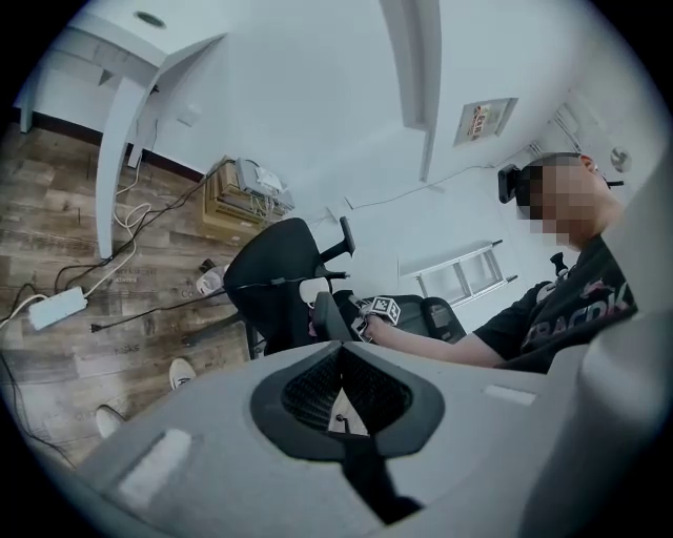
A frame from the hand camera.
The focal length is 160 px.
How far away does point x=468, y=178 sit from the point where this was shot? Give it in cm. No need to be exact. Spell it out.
One hundred twenty-five centimetres
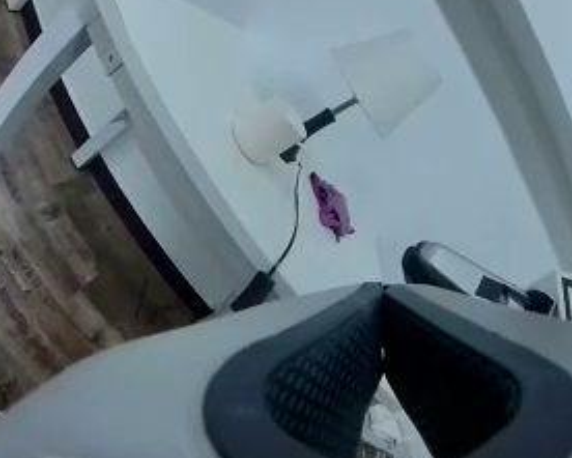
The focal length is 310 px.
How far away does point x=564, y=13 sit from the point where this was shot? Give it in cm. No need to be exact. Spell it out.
Forty-eight centimetres
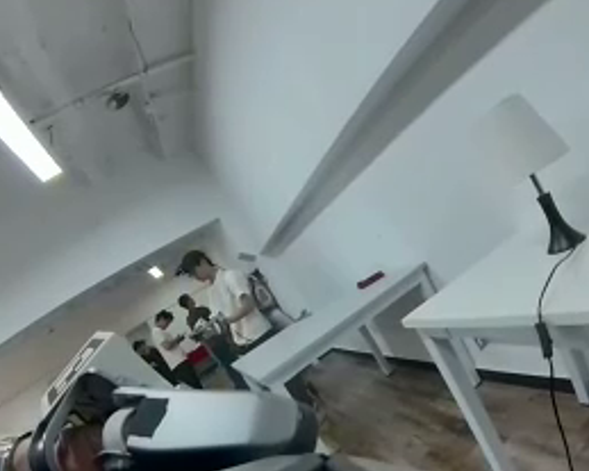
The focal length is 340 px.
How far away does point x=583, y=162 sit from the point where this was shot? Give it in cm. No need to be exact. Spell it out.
Seventy-seven centimetres
